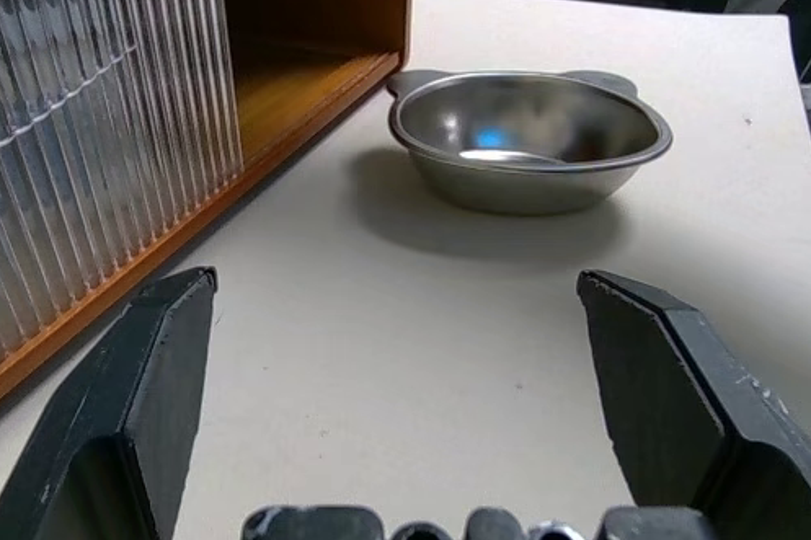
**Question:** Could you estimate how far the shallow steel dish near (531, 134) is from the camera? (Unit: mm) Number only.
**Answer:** 384

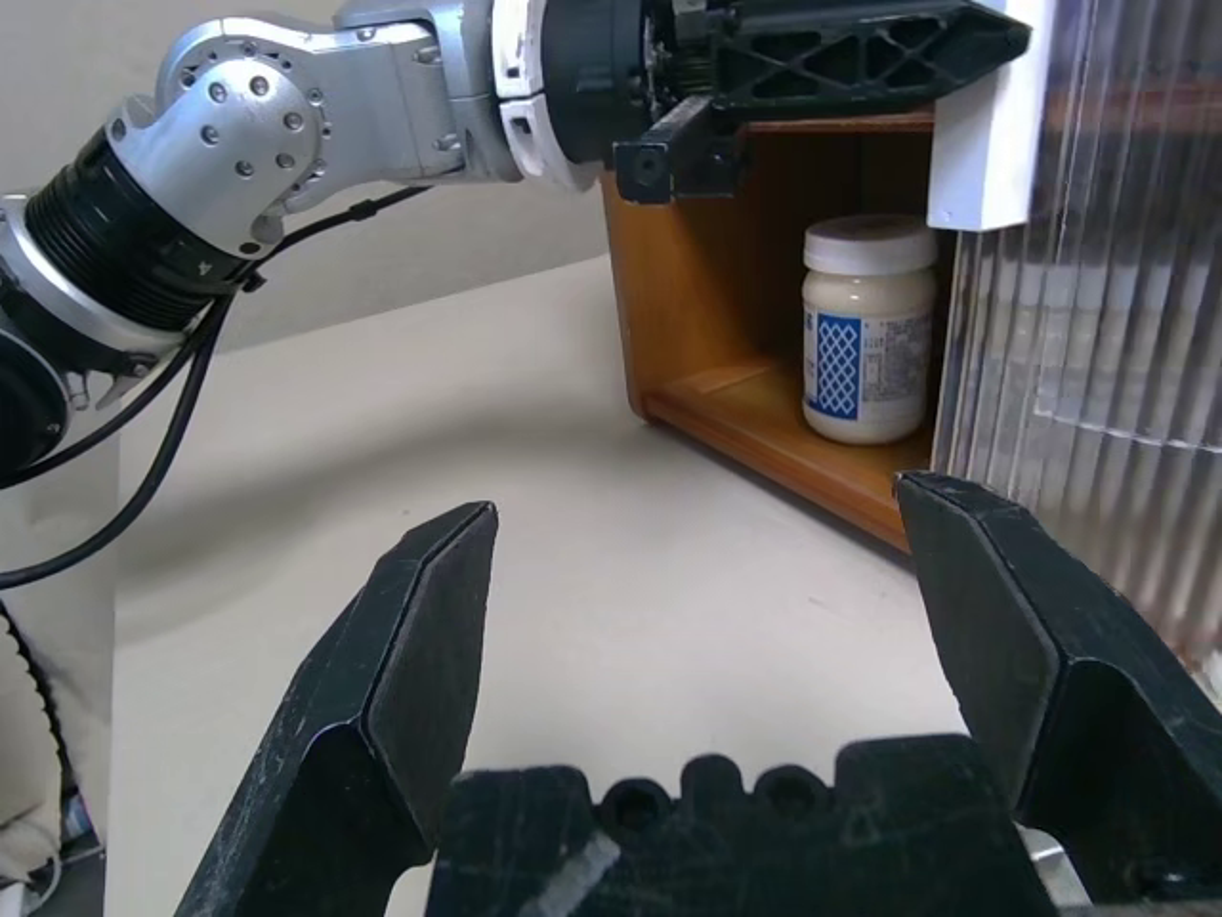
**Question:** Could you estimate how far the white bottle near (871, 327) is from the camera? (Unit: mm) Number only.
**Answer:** 284

